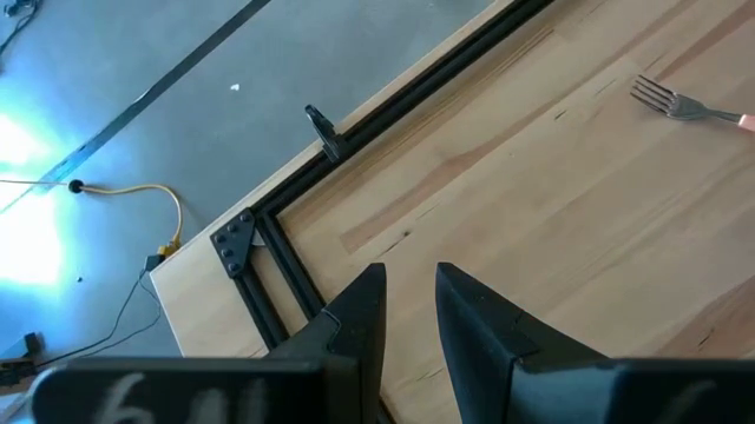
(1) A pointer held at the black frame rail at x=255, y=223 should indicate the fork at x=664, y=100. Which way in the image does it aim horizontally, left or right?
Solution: Right
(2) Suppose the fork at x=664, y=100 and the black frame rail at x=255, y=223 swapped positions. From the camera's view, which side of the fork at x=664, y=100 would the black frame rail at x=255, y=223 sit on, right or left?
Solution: Right
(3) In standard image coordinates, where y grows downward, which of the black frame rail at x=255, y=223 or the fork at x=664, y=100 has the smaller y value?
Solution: The fork
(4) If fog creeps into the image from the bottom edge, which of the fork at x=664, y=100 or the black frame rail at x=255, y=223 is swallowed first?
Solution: The black frame rail
